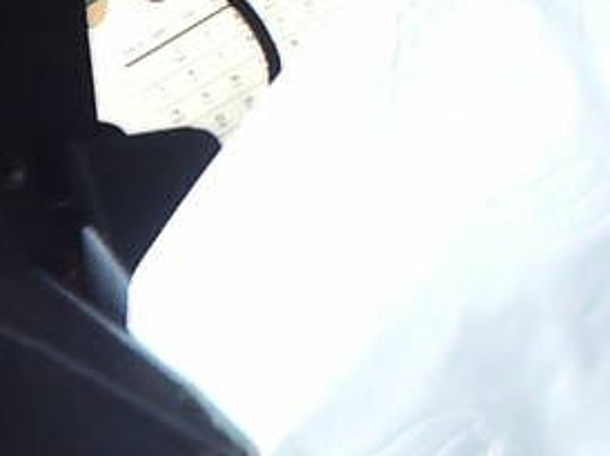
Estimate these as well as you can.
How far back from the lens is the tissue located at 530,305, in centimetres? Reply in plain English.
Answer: The camera sees the tissue located at 530,305 at a depth of 13.4 cm.
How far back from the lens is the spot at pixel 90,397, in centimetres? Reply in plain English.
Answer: The camera sees the spot at pixel 90,397 at a depth of 14.3 cm.
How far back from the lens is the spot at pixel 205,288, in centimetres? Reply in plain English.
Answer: The camera sees the spot at pixel 205,288 at a depth of 14.1 cm.
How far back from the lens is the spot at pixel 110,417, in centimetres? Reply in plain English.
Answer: The camera sees the spot at pixel 110,417 at a depth of 14.2 cm.
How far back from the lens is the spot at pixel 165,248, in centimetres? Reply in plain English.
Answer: The camera sees the spot at pixel 165,248 at a depth of 14.5 cm.
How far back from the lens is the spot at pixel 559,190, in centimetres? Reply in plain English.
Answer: The camera sees the spot at pixel 559,190 at a depth of 13.8 cm.
